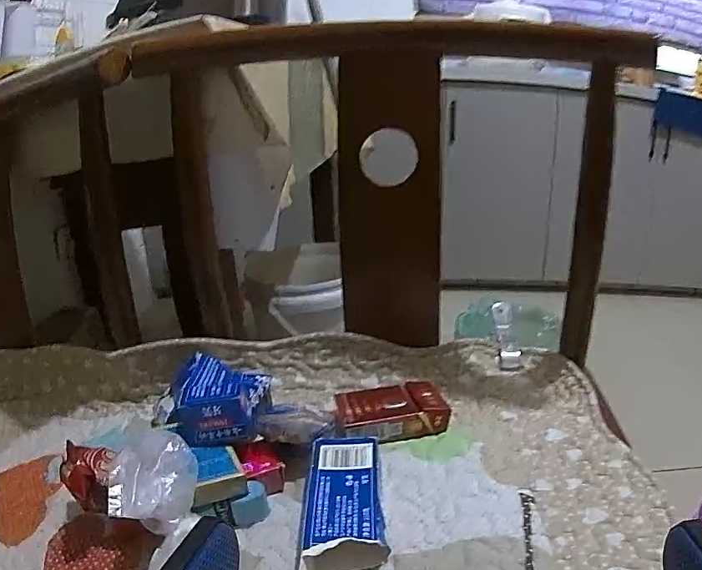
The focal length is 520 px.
How far off is pixel column 90, row 545 from whoever took this picture? -> 311 millimeters.
Which object has the greater depth, pixel column 250, row 182 or pixel column 543, row 194? -> Pixel column 543, row 194.
which of pixel column 133, row 199 and pixel column 356, row 499 does the camera see from farther away -> Pixel column 133, row 199.
Distance of pixel column 366, row 234 from the lens? -> 471 millimeters.
What's the distance from my viewpoint to pixel column 438, row 171? -> 446 millimeters.
Based on this photo, what's the distance between pixel column 366, row 234 and pixel column 133, row 199? -> 244 millimeters.
